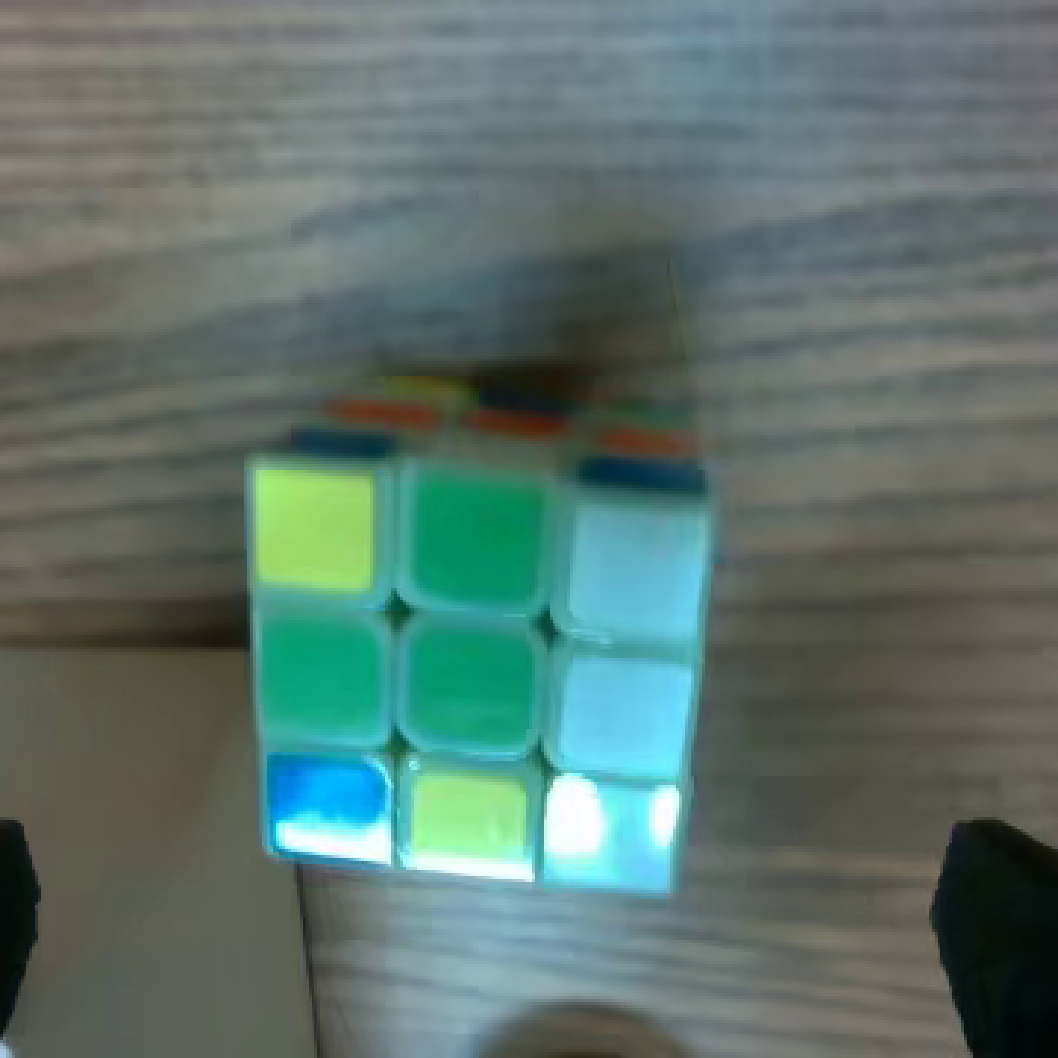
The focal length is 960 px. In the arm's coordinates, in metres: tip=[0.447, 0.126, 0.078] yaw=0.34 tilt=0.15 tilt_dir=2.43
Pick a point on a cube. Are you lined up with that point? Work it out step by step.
Cube: at (612, 821)
Spot straight below the gripper: (487, 737)
Gap right in the image ≈ 0.016 m
Gap up in the image ≈ -0.012 m
Image right, in the arm's axes = (cos(yaw), sin(yaw)) = (cos(0.34), sin(0.34)) = (0.943, 0.333)
Image up, in the arm's axes = (-sin(yaw), cos(yaw)) = (-0.333, 0.943)
Move = gap right × image right + gap up × image up = 0.016 × (0.943, 0.333) + (-0.012) × (-0.333, 0.943) = (0.019, -0.006) m
New position = tip + move = (0.447, 0.126) + (0.019, -0.006) = (0.466, 0.120) m
Distance to move = √(0.019² + (-0.006)²) = 0.01992 m
Lined up (within 0.02 m)? 0.01992 < 0.02, so yes
